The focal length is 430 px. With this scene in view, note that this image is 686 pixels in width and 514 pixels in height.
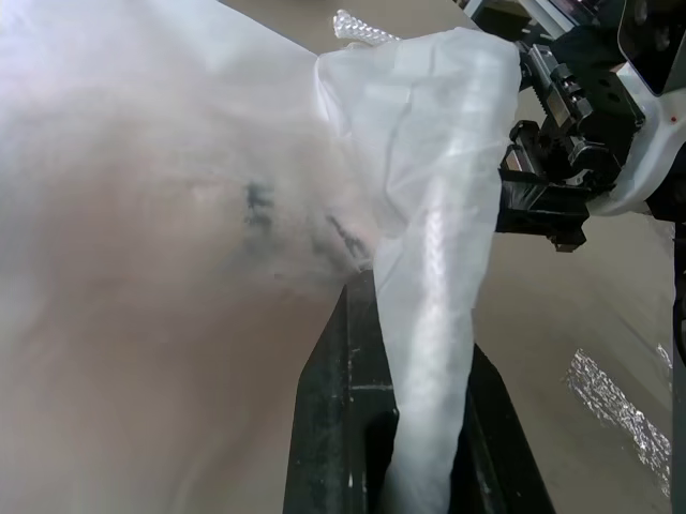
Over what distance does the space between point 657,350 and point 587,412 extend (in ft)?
0.420

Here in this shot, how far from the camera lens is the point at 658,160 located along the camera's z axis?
0.153 meters

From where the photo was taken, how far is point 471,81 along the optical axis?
76 mm

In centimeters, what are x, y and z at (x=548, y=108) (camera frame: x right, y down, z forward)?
(8.1, -6.0, 16.6)

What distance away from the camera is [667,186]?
167mm

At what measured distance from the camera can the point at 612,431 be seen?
0.261 meters

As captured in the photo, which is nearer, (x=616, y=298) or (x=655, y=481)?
(x=655, y=481)

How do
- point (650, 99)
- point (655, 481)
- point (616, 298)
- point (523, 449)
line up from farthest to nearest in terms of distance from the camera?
point (616, 298), point (655, 481), point (650, 99), point (523, 449)

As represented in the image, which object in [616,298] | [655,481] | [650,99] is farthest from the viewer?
[616,298]

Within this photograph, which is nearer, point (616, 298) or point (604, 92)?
point (604, 92)

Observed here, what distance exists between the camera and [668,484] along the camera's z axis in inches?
10.04

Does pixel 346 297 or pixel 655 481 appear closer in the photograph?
pixel 346 297

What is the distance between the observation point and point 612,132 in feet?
0.493

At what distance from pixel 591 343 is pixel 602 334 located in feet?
0.071

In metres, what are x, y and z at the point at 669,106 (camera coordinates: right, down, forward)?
(0.114, -0.054, 0.147)

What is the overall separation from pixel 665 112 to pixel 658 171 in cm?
2.1

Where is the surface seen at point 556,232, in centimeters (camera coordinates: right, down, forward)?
(8.7, -1.1, 17.2)

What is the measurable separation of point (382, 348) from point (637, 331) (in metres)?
0.361

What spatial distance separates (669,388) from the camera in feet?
1.029

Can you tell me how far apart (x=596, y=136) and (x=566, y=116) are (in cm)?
1.3

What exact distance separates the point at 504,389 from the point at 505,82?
52mm

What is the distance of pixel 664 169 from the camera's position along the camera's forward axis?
0.155 meters

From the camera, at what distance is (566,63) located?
0.538ft
